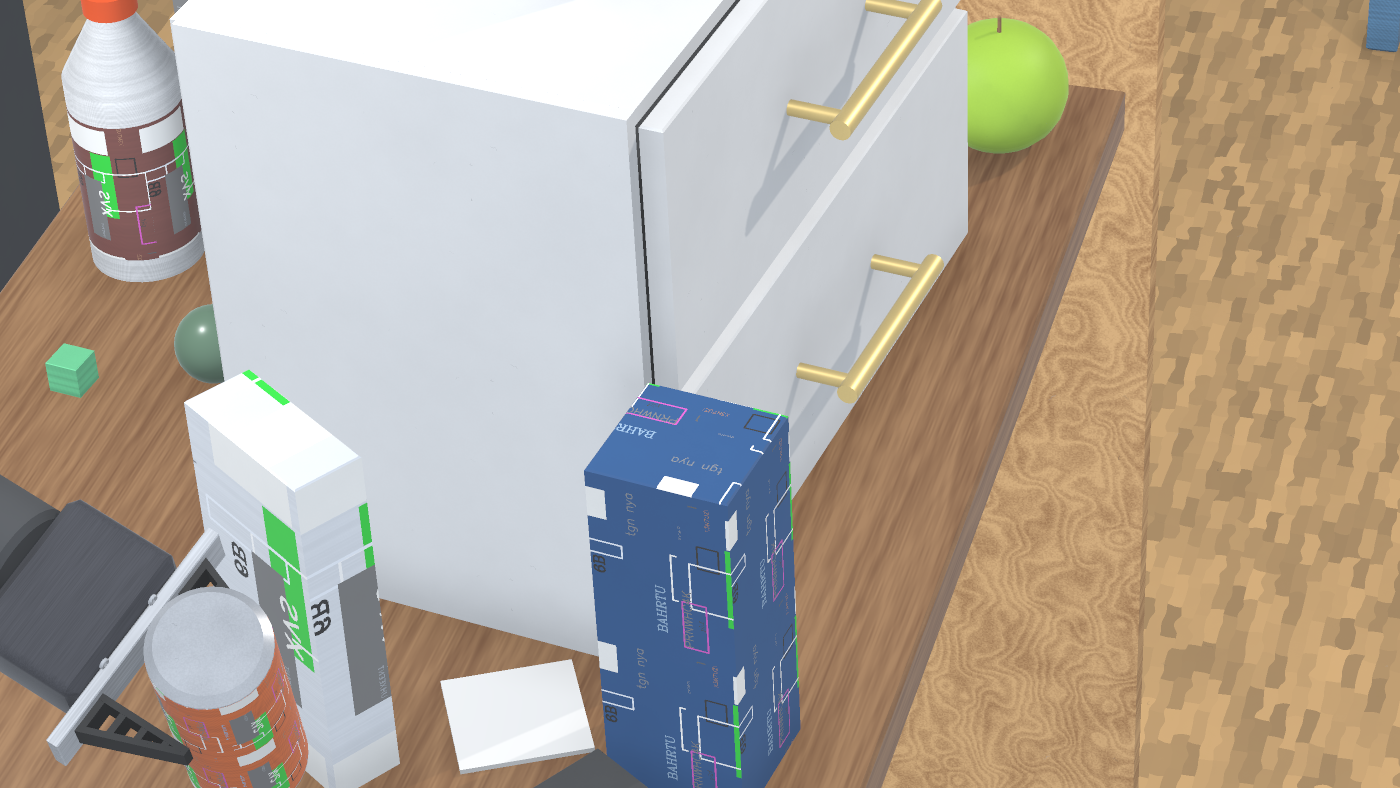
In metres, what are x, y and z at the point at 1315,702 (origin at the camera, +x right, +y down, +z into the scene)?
(0.501, 0.251, 3.140)

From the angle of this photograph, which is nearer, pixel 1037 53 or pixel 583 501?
pixel 583 501

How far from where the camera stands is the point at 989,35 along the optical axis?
7.182 ft

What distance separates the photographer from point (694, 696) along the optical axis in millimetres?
1761

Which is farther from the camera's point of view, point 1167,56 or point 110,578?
point 1167,56

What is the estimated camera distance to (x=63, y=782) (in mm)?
1840

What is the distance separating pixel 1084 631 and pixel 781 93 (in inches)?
33.95

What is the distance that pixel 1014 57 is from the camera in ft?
7.146

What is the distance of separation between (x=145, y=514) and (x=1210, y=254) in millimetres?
1819

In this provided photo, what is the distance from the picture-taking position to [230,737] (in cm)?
157.6

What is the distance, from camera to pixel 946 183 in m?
2.090

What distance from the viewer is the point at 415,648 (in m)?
1.905

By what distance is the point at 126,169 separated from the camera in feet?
6.936

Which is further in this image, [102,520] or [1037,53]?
[1037,53]

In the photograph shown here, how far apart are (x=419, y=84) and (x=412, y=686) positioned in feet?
1.063

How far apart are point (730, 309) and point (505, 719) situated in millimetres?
227

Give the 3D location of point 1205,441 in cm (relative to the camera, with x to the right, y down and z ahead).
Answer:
(44.7, 4.2, 341.4)
